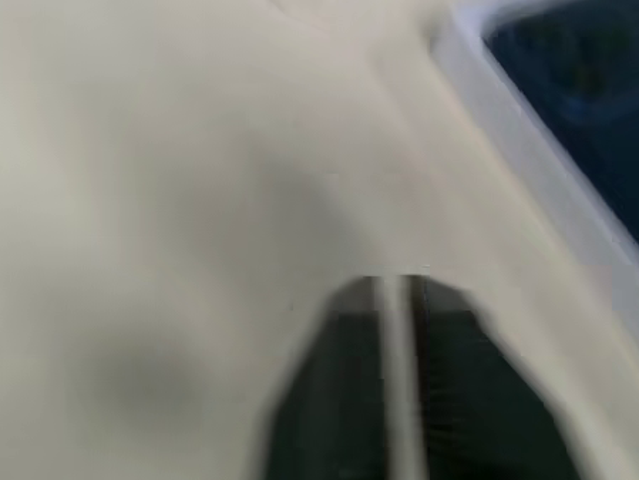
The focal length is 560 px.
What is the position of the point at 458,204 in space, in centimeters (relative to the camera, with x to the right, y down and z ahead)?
(4.3, -1.1, 17.1)

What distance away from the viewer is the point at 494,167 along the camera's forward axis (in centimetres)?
17.8

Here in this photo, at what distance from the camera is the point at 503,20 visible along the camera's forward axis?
179 millimetres

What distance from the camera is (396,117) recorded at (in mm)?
183

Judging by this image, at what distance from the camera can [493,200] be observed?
173 millimetres

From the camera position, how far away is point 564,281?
16.3 centimetres

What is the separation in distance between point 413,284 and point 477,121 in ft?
0.365

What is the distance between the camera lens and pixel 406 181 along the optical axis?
0.566 feet

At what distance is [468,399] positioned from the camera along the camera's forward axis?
0.066 m

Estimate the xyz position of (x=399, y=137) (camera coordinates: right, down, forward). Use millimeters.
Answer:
(26, -33, 179)

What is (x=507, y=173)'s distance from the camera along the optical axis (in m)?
0.177

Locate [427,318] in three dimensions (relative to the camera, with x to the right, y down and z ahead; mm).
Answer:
(15, 11, 77)

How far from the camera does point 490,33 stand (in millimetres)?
177
